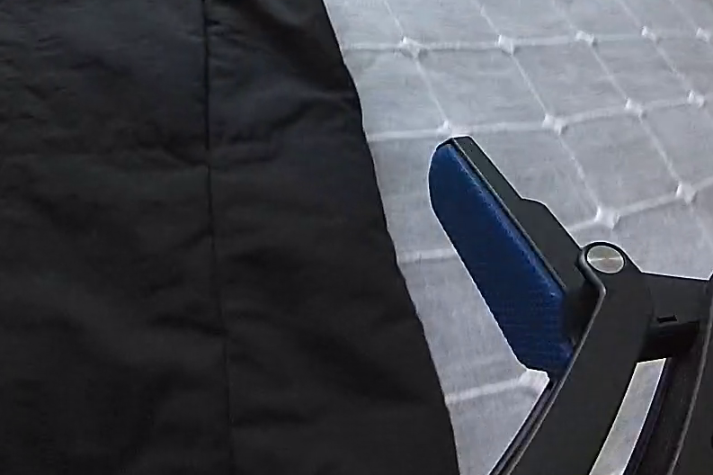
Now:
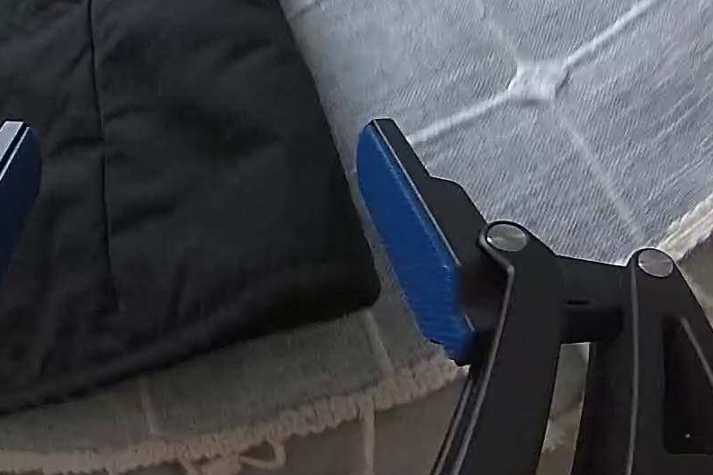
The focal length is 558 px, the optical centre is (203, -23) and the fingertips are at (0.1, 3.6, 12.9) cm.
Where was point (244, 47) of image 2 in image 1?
[396, 314]
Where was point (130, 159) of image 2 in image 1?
[258, 364]
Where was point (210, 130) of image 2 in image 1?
[355, 373]
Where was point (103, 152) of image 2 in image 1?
[226, 346]
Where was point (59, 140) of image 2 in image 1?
[166, 312]
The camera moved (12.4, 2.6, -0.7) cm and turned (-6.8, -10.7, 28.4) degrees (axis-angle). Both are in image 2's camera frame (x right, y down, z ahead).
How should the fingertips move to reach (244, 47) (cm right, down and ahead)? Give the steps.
In image 1: (396, 314)
Lens distortion: too large to triangulate
Depth: about 18.1 cm
Right of the camera = (x - centre x) * depth / focal length = (244 - 203) * 18.1 / 558 = 1.3 cm
Down from the camera = (y - centre y) * depth / focal length = (47 - (-23)) * 18.1 / 558 = 2.3 cm
Offset = (right, down, depth) - fingertips = (1.3, 2.3, 18.1) - (0.1, 3.6, 12.9) = (1.2, -1.3, 5.2) cm
Would the fingertips close on that exact spot? no
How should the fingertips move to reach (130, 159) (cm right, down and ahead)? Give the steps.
In image 1: (258, 364)
Lens distortion: too large to triangulate
Depth: about 17.4 cm
Right of the camera: about -2.4 cm
Down from the camera: about 5.9 cm
Offset = (right, down, depth) - fingertips = (-2.4, 5.9, 17.4) - (0.1, 3.6, 12.9) = (-2.5, 2.3, 4.5) cm
Would the fingertips close on that exact spot? no
